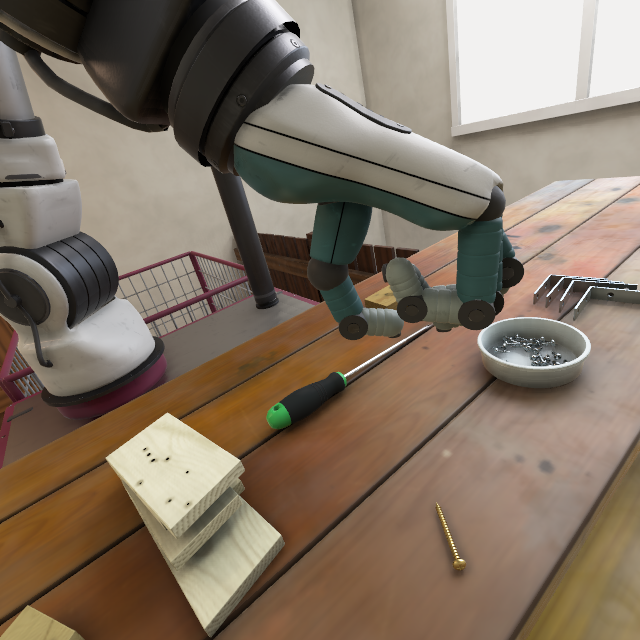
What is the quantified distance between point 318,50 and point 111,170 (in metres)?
1.723

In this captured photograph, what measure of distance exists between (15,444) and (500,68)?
2.722 meters

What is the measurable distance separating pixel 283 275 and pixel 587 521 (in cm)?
203.1

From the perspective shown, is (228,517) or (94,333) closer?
(228,517)

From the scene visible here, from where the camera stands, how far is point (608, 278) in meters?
0.469

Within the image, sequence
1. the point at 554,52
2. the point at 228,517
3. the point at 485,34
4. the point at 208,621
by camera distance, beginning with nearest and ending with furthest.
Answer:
1. the point at 208,621
2. the point at 228,517
3. the point at 554,52
4. the point at 485,34

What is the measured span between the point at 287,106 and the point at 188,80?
0.034 meters

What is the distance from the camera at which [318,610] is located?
0.208 metres

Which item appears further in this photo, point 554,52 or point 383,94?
point 383,94

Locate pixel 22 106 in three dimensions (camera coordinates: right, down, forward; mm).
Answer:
(-320, -229, 377)

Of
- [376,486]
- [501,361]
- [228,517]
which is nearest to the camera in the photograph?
[228,517]

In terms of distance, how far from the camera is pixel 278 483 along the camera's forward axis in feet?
0.968

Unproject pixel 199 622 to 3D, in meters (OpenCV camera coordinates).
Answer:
(-0.074, 0.187, 0.216)

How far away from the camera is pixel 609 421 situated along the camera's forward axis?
27.7 cm

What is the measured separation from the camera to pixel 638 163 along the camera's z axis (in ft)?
5.828

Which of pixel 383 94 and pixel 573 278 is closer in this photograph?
pixel 573 278

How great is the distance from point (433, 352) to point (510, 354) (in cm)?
7.9

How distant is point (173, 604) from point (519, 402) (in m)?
0.309

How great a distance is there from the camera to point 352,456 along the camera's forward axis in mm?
303

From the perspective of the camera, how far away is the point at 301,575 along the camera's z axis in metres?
0.227

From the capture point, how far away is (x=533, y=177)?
2.178m

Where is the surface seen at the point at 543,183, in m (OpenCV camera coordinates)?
(1.370, -0.837, 2.149)

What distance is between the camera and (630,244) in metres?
0.544
